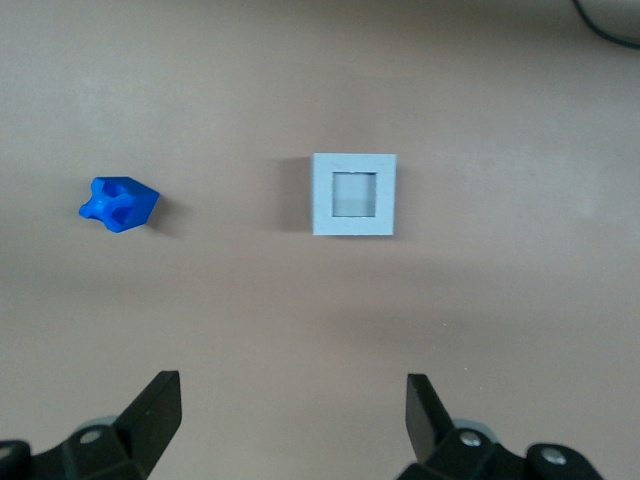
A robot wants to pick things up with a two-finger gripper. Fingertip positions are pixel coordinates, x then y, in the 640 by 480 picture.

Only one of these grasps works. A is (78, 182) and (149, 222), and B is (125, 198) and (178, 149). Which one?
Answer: A

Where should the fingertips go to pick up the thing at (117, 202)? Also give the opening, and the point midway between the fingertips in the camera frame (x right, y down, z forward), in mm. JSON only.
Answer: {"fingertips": [[90, 230], [140, 179]], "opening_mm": 80, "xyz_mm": [-229, -39, 418]}

